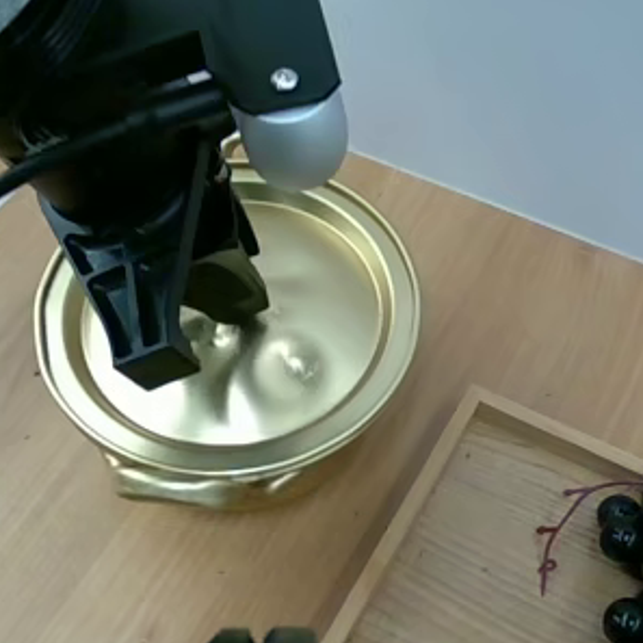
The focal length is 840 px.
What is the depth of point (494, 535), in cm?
39.7
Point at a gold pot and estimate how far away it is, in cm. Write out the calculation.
Location: (245, 434)
Edges: (79, 424), (406, 254)
Span in the image = sqrt((406 - 79)^2 + (424 - 254)^2) = 369 px
Real span ≈ 16.8 cm
Depth = focal length * real span / span in the image = 840 * 16.8 / 369 = 38.2 cm
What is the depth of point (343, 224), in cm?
40.7
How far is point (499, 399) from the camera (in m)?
0.420
